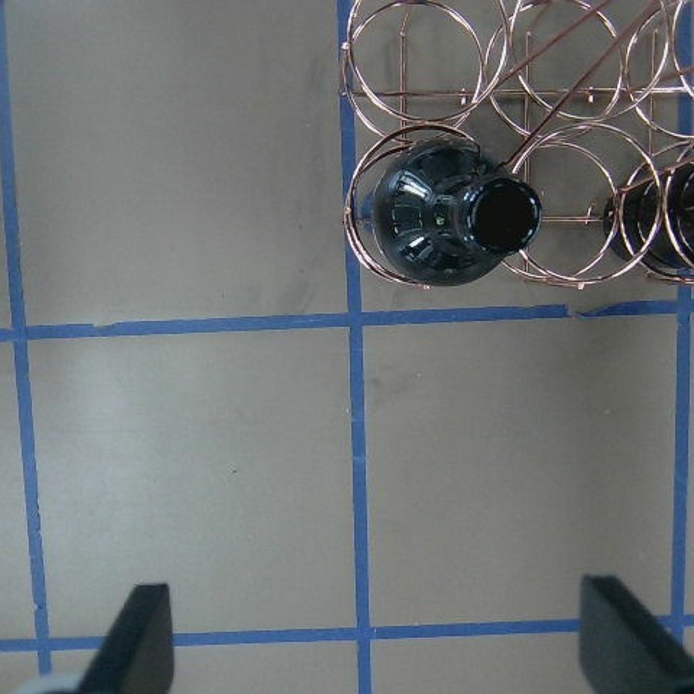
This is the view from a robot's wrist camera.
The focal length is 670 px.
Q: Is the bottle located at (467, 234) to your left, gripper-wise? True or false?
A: False
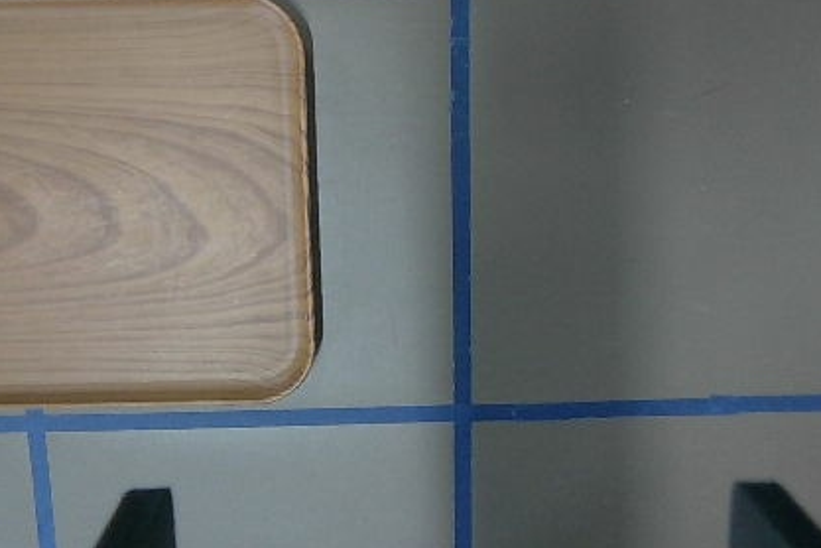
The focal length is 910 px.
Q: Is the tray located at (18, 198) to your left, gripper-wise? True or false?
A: True
